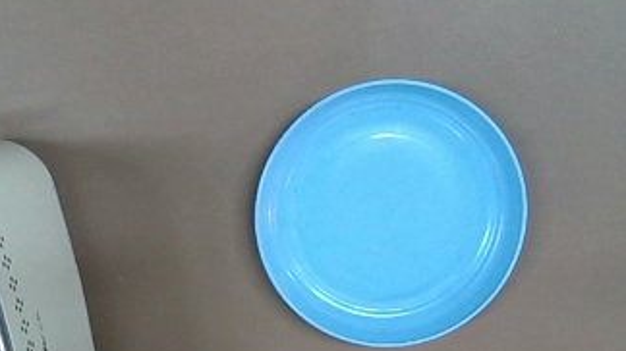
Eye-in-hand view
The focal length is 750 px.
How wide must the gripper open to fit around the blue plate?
19.8 cm
